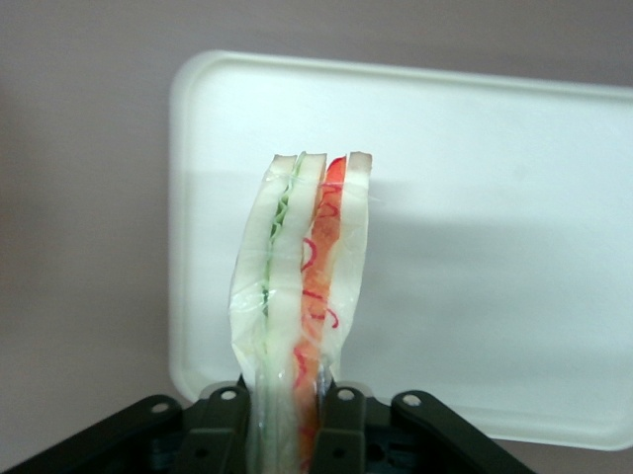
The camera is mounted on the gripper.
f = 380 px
What's the z-distance of the spot at [429, 425] from the camera?
Answer: Roughly 101 mm from the viewpoint.
Depth ordering question: the spot at [436, 61] in front of the spot at [222, 392] relative to the camera?
Answer: no
Give the pixel coordinates of the tray.
Answer: [495, 248]
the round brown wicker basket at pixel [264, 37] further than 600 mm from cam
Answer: I can't see the round brown wicker basket here.
Where in the image do you see the sandwich, and how far from the camera (in mm)?
Answer: [303, 287], 137 mm
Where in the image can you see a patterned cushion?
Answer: This image doesn't seem to have a patterned cushion in it.
